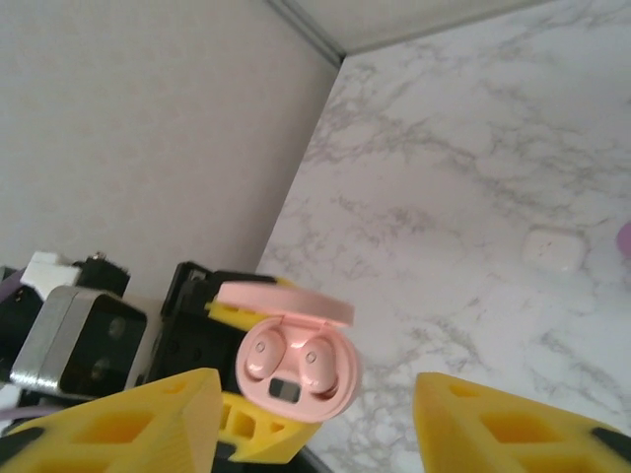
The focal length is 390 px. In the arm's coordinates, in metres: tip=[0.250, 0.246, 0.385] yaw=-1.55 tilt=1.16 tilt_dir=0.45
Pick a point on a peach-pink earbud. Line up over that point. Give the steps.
Peach-pink earbud: pixel (266, 354)
Where the gripper would land: (626, 448)
Gap right in the picture: about -0.064 m
Gap up in the picture: about 0.025 m
Picture right, in the arm's axes = (cos(yaw), sin(yaw)) = (cos(-1.55), sin(-1.55)) = (0.021, -1.000)
Picture up, in the arm's axes = (-sin(yaw), cos(yaw)) = (1.000, 0.021)
Move = gap right * picture right + gap up * picture up = -0.064 * (0.021, -1.000) + 0.025 * (1.000, 0.021) = (0.024, 0.065) m
New position = tip + move = (0.250, 0.246) + (0.024, 0.065) = (0.274, 0.311) m
Distance to move = sqrt(0.024^2 + 0.065^2) = 0.069 m
Lined up to begin with (within 0.02 m)? 0.069 >= 0.02, so no
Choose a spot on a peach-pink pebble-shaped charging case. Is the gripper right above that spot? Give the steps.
Peach-pink pebble-shaped charging case: pixel (299, 367)
Where the gripper would land: (626, 448)
Gap right in the picture: about -0.054 m
Gap up in the picture: about 0.020 m
Picture right, in the arm's axes = (cos(yaw), sin(yaw)) = (cos(-1.55), sin(-1.55)) = (0.021, -1.000)
Picture up, in the arm's axes = (-sin(yaw), cos(yaw)) = (1.000, 0.021)
Move = gap right * picture right + gap up * picture up = -0.054 * (0.021, -1.000) + 0.020 * (1.000, 0.021) = (0.019, 0.054) m
New position = tip + move = (0.250, 0.246) + (0.019, 0.054) = (0.269, 0.300) m
Distance to move = sqrt(0.019^2 + 0.054^2) = 0.057 m
Lined up (within 0.02 m)? 0.057 >= 0.02, so no
